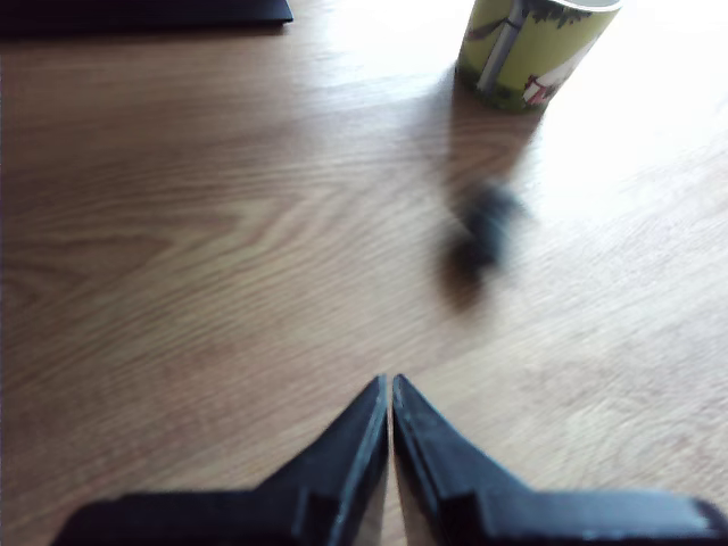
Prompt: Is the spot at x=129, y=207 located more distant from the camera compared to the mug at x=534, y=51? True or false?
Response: false

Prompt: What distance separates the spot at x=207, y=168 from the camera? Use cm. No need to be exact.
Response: 27 centimetres

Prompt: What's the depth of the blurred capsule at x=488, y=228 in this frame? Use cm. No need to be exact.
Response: 29 centimetres

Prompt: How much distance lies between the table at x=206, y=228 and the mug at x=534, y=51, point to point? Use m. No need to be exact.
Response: 0.21 metres

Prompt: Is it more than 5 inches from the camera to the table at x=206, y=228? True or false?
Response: true

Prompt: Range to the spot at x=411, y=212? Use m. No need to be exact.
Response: 0.28 metres

